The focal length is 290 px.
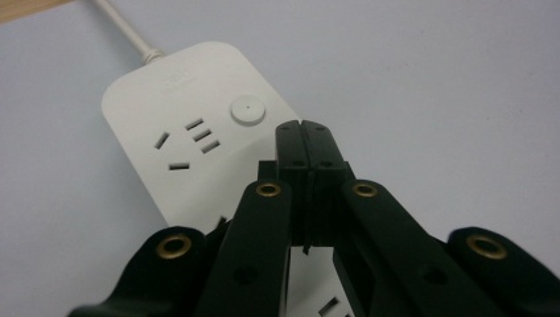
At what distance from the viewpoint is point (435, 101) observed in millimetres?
179

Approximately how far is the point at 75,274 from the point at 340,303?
107 mm

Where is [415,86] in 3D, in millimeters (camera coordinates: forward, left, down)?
(183, -87, -46)

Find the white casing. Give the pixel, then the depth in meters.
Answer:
(192, 164), 0.112 meters

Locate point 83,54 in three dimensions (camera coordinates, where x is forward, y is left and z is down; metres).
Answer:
(0.168, 0.116, -0.061)

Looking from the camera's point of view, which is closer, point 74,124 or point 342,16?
point 74,124

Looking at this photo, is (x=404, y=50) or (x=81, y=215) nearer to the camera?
(x=81, y=215)

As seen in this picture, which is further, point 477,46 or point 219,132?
point 477,46

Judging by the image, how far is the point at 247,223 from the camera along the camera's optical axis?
0.064m

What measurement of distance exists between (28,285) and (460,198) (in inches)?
7.94

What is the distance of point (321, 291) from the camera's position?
9.2cm

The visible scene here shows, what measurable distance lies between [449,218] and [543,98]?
0.122m

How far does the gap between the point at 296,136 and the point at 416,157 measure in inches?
3.66

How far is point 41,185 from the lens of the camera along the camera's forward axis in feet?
0.435

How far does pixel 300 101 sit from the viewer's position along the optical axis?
16.9 centimetres

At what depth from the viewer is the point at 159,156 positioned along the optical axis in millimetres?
112

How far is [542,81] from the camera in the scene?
0.644ft

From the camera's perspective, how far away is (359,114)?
0.169 metres
